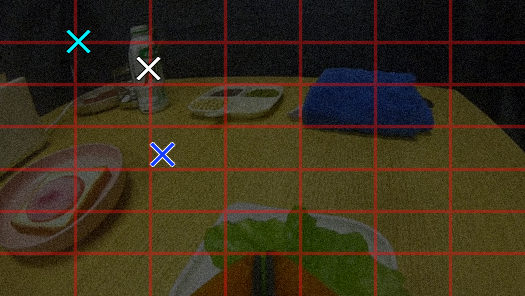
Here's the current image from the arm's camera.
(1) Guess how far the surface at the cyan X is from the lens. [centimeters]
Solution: approx. 76.9 cm
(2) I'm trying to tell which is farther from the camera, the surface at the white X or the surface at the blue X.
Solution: the surface at the white X
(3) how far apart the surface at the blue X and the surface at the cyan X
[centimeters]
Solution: approx. 93.1 cm
